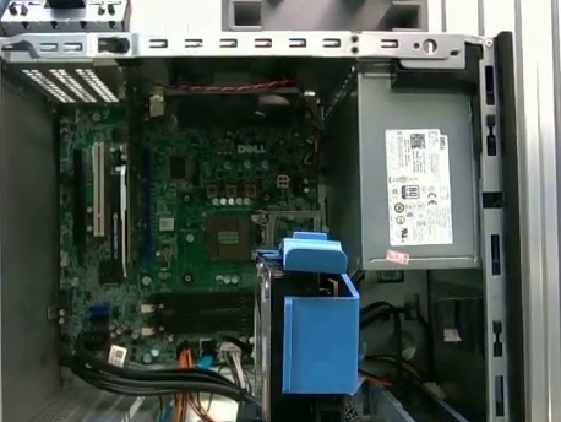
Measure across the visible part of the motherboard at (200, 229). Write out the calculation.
True span ≈ 21.7 cm
Edge pixels: (61, 229), (293, 230)
Span in the image = √((293 - 61)² + (230 - 229)²) = 232 px
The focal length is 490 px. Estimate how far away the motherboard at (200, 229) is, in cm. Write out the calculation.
Distance from the camera = focal length × true span / span in the image = 490 × 21.7 / 232 = 45.8 cm
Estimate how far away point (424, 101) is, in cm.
32.7
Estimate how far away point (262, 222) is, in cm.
45.5
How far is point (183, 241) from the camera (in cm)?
45.5
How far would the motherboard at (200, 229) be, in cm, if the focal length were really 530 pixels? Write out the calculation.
Distance from the camera = focal length × true span / span in the image = 530 × 21.7 / 232 = 49.6 cm
